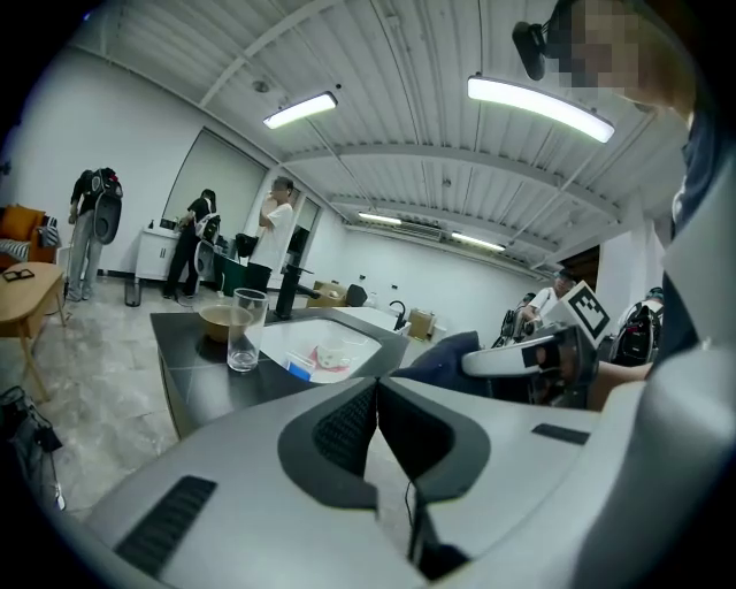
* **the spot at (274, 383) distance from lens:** 0.25 m
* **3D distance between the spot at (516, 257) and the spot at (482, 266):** 1.02 m
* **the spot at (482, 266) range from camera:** 4.28 m
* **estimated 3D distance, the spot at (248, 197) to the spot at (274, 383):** 4.02 m
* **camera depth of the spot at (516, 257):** 3.85 m
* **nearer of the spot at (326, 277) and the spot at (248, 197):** the spot at (248, 197)
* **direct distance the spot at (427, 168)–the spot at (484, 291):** 3.50 m
